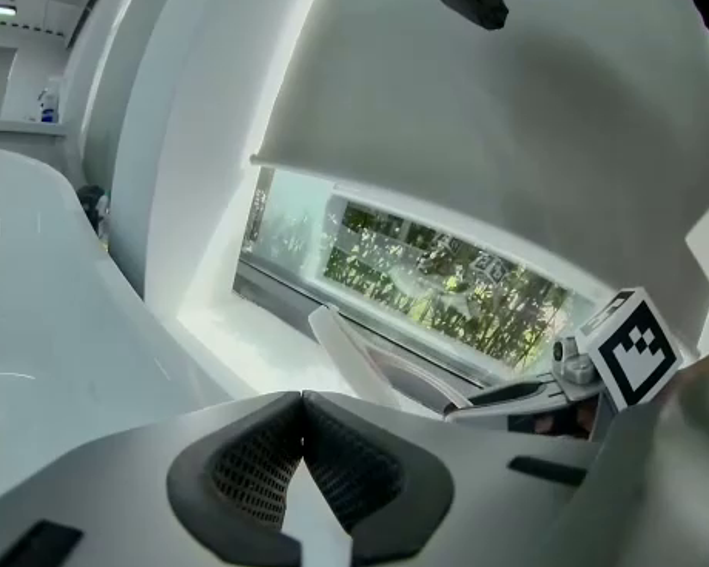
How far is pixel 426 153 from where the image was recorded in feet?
0.935

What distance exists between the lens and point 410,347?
20.55 inches

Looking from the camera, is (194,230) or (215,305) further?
(215,305)

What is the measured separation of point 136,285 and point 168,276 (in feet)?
0.209

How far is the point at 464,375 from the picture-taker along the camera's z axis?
0.495 meters

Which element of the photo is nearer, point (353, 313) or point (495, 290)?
point (353, 313)

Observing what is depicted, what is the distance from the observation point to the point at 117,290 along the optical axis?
0.187 m

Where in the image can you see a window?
(456, 282)

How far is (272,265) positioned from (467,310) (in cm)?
62.9

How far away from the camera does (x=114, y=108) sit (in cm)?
63.2

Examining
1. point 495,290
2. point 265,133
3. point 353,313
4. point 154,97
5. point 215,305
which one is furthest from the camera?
point 495,290

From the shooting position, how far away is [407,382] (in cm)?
43.4

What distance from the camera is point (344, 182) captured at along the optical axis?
1.061 ft

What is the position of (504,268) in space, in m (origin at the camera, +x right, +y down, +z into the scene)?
(0.446, -0.041, 0.660)

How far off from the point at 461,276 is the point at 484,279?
7.1cm

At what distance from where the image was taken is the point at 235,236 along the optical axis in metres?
0.425

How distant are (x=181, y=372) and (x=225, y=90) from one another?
0.393 metres

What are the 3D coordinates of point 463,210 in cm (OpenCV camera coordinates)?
(13.5, -8.8, 27.8)
